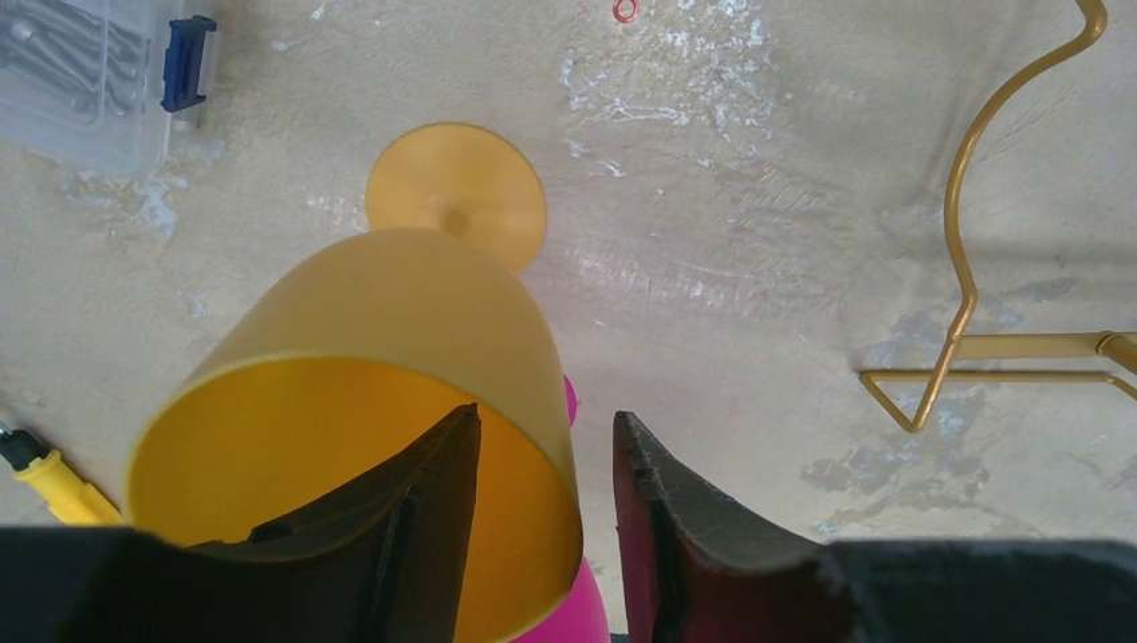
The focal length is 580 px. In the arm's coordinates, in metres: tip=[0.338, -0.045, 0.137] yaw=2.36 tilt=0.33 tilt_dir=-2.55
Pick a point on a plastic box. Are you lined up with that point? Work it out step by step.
Plastic box: at (89, 66)
Where the gripper would land: (546, 421)
Error right in the image ≈ -0.145 m
Error up in the image ≈ 0.075 m
Image right, in the arm's axes = (cos(yaw), sin(yaw)) = (cos(2.36), sin(2.36)) = (-0.710, 0.704)
Image up, in the arm's axes = (-sin(yaw), cos(yaw)) = (-0.704, -0.710)
Move = error right · image right + error up · image up = -0.145 · (-0.710, 0.704) + 0.075 · (-0.704, -0.710) = (0.050, -0.155) m
Goal = tip + move = (0.338, -0.045) + (0.050, -0.155) = (0.388, -0.200) m
Distance to move = √(0.050² + (-0.155)²) = 0.163 m
Lined up (within 0.02 m)? 0.163 ≥ 0.02, so no
